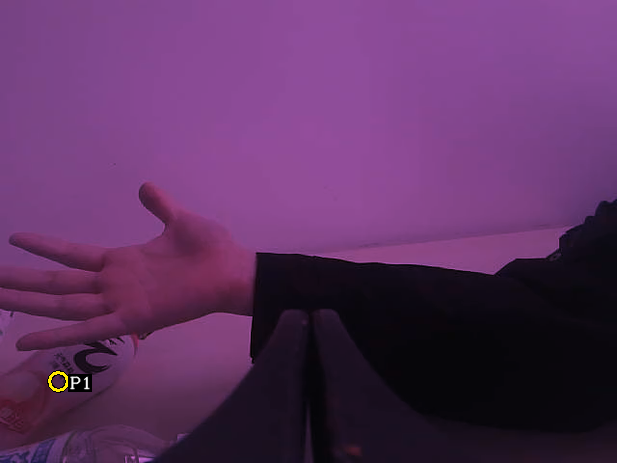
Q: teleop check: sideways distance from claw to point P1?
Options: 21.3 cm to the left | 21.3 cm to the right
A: 21.3 cm to the left
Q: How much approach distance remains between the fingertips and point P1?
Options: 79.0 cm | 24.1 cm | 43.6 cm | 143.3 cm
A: 24.1 cm
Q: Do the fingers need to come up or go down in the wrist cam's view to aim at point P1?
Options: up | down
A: down
